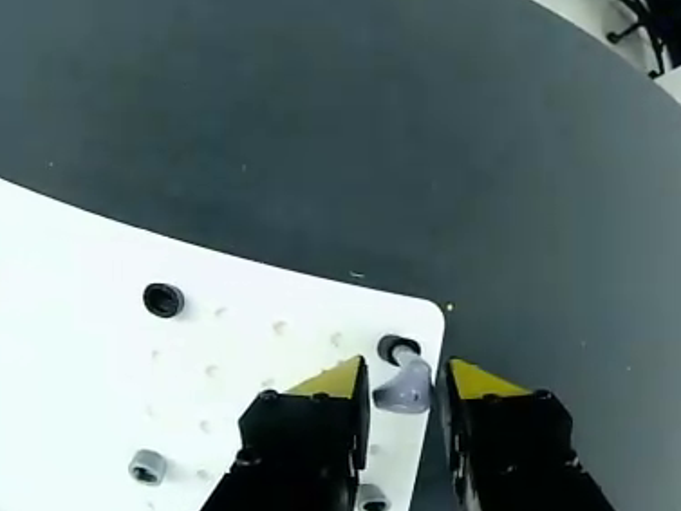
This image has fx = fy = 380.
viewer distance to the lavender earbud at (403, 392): 4 inches
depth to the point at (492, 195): 6 inches
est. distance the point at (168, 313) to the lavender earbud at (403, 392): 3 inches
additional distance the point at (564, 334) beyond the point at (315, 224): 1 inch
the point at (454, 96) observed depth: 6 inches
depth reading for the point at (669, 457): 7 inches
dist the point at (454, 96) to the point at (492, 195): 2 inches
